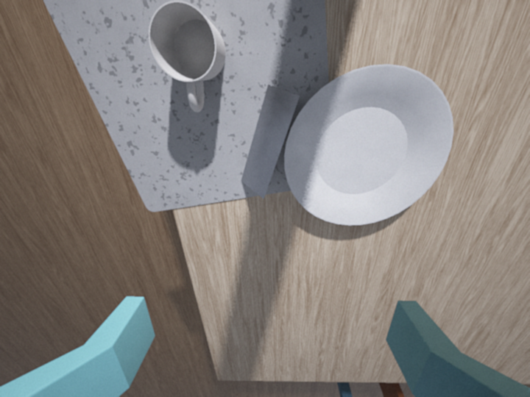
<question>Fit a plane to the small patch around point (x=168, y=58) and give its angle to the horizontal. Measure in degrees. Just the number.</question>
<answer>88</answer>
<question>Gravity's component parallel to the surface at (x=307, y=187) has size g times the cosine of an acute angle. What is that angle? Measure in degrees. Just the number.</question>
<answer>68</answer>
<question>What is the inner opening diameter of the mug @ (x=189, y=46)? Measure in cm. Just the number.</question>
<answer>6.8</answer>
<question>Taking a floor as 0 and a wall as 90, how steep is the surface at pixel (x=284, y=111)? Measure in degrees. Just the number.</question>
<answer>46</answer>
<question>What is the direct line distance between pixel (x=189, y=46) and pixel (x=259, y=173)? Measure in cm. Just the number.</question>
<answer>18.9</answer>
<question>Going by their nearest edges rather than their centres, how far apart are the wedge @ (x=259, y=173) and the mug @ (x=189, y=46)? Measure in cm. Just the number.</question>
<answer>6.3</answer>
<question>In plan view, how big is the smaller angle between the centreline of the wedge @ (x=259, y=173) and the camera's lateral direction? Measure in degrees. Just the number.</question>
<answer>73</answer>
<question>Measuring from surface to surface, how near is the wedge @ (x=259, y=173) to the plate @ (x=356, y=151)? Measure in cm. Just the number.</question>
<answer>0.6</answer>
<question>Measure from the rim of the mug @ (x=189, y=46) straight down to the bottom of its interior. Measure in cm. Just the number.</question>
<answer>6.1</answer>
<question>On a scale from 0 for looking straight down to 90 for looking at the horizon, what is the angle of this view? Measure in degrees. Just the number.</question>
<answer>28</answer>
